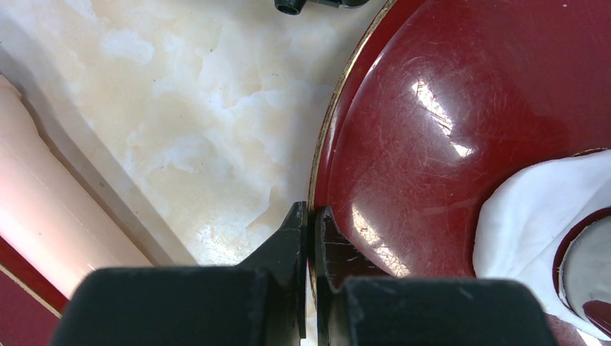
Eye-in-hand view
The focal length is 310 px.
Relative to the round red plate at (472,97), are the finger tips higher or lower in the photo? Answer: lower
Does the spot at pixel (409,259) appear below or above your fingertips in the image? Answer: below
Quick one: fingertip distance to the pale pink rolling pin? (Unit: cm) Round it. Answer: 11 cm
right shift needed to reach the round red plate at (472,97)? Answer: yes
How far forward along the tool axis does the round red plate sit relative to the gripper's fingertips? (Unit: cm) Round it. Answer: 4 cm
